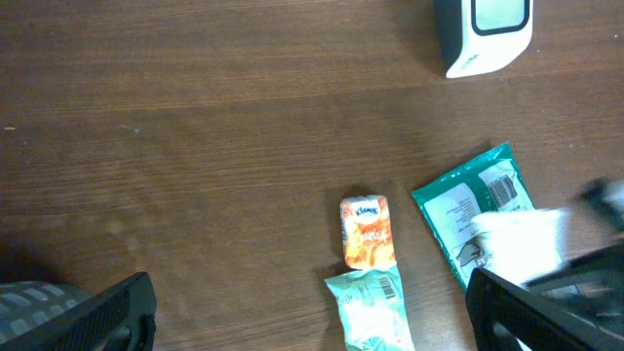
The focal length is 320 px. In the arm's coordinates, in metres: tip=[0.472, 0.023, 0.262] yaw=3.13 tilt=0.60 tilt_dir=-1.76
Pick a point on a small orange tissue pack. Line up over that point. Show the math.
Small orange tissue pack: at (365, 214)
Spot straight below the gripper: (282, 236)
Gap right in the image ≈ 0.089 m
Gap up in the image ≈ 0.026 m
Image right, in the arm's axes = (cos(yaw), sin(yaw)) = (cos(3.13), sin(3.13)) = (-1.000, 0.012)
Image up, in the arm's axes = (-sin(yaw), cos(yaw)) = (-0.012, -1.000)
Move = gap right * image right + gap up * image up = 0.089 * (-1.000, 0.012) + 0.026 * (-0.012, -1.000) = (-0.089, -0.025) m
Target = tip + move = (0.472, 0.023) + (-0.089, -0.025) = (0.383, -0.002) m
Distance to move = sqrt((-0.089)^2 + (-0.025)^2) = 0.092 m
Lined up before the move (within 0.02 m)? 0.092 >= 0.02, so no
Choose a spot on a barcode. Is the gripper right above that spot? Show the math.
Barcode: at (501, 186)
Spot straight below the gripper: (282, 236)
Gap right in the image ≈ 0.264 m
Gap up in the image ≈ 0.061 m
Image right, in the arm's axes = (cos(yaw), sin(yaw)) = (cos(3.13), sin(3.13)) = (-1.000, 0.012)
Image up, in the arm's axes = (-sin(yaw), cos(yaw)) = (-0.012, -1.000)
Move = gap right * image right + gap up * image up = 0.264 * (-1.000, 0.012) + 0.061 * (-0.012, -1.000) = (-0.265, -0.058) m
Target = tip + move = (0.472, 0.023) + (-0.265, -0.058) = (0.207, -0.035) m
Distance to move = sqrt((-0.265)^2 + (-0.058)^2) = 0.271 m
Lined up (within 0.02 m)? 0.271 >= 0.02, so no
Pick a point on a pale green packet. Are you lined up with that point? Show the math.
Pale green packet: at (367, 291)
Spot straight below the gripper: (282, 236)
Gap right in the image ≈ 0.090 m
Gap up in the image ≈ -0.055 m
Image right, in the arm's axes = (cos(yaw), sin(yaw)) = (cos(3.13), sin(3.13)) = (-1.000, 0.012)
Image up, in the arm's axes = (-sin(yaw), cos(yaw)) = (-0.012, -1.000)
Move = gap right * image right + gap up * image up = 0.090 * (-1.000, 0.012) + (-0.055) * (-0.012, -1.000) = (-0.089, 0.056) m
Target = tip + move = (0.472, 0.023) + (-0.089, 0.056) = (0.383, 0.079) m
Distance to move = sqrt((-0.089)^2 + 0.056^2) = 0.105 m
Lined up (within 0.02 m)? 0.105 >= 0.02, so no
